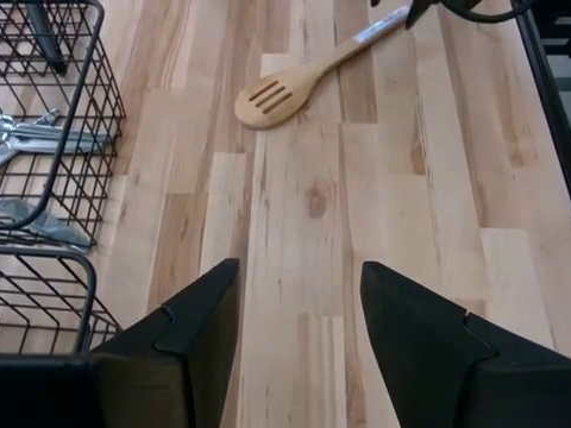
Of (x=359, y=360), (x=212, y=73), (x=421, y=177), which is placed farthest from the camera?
(x=212, y=73)

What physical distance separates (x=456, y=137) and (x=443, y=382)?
407mm

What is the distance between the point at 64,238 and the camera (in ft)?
1.201

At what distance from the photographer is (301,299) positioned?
35.2cm

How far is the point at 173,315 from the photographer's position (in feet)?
0.234

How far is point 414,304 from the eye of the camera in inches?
3.07

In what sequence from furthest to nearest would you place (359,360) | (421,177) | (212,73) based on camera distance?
(212,73) → (421,177) → (359,360)

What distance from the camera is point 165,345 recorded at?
0.061 metres

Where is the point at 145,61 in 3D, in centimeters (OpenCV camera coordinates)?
(-17.3, -18.9, 46.8)

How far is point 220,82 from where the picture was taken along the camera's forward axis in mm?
454

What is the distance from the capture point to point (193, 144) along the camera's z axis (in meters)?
0.419

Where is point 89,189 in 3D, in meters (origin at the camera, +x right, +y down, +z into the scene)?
(-0.206, -0.026, 0.395)

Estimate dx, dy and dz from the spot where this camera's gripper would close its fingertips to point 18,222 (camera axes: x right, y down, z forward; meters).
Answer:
(-0.185, -0.014, 0.139)

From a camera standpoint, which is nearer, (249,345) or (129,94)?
(249,345)

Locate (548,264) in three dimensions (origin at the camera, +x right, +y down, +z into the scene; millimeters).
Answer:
(245, 47, 367)

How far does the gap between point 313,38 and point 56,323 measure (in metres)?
0.427

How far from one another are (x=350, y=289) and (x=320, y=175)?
0.122 m

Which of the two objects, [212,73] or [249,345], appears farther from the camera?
[212,73]

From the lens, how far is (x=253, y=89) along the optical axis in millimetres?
446

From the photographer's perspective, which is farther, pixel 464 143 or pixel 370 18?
pixel 370 18

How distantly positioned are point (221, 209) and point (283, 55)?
21.7 cm

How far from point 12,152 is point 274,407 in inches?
14.86

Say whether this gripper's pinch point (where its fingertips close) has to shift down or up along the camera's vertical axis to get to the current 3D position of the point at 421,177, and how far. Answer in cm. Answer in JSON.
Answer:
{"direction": "up", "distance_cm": 5.7}

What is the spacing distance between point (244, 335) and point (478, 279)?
22.0 centimetres

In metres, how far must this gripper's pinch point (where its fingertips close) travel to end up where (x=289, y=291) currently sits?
0.251

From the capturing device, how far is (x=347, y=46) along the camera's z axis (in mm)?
470

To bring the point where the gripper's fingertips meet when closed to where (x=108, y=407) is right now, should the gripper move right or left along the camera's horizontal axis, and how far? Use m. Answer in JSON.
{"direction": "left", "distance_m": 0.022}
